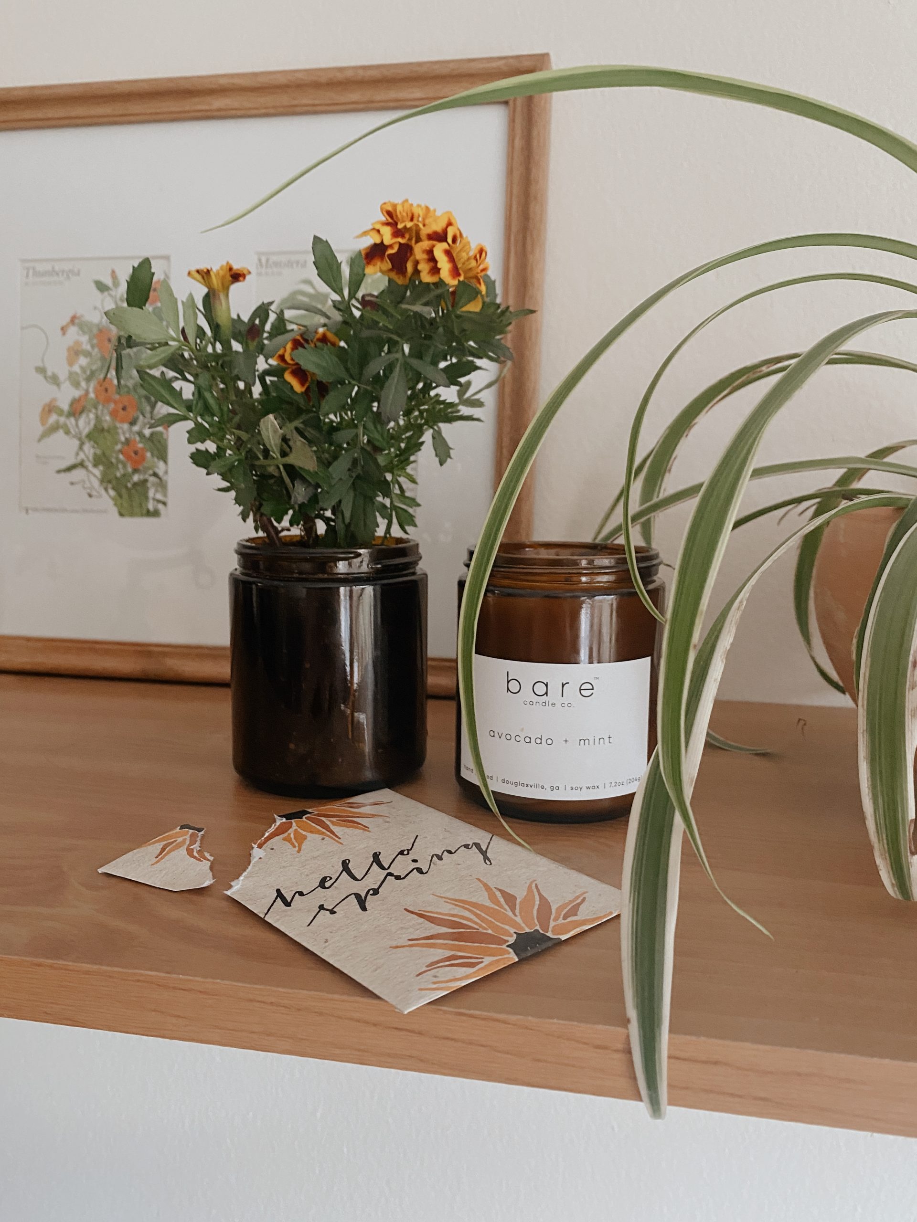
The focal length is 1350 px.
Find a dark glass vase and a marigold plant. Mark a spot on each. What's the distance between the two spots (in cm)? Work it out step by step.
Dark glass vase: pixel (328, 668), depth ~ 50.8 cm
Marigold plant: pixel (323, 375), depth ~ 48.7 cm
Difference in the image plane ~ 10.7 cm
Depth difference = 50.8 - 48.7 = 2.1 cm
Straight-line distance = sqrt(difference in the image plane**2 + depth difference**2) = sqrt(10.7**2 + 2.1**2) = 10.9 cm
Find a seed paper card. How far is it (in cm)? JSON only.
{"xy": [413, 896], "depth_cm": 43.3}
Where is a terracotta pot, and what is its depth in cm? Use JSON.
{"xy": [847, 582], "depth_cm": 52.0}
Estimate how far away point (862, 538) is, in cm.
51.2
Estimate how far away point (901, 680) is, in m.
0.413
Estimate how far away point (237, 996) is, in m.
0.385
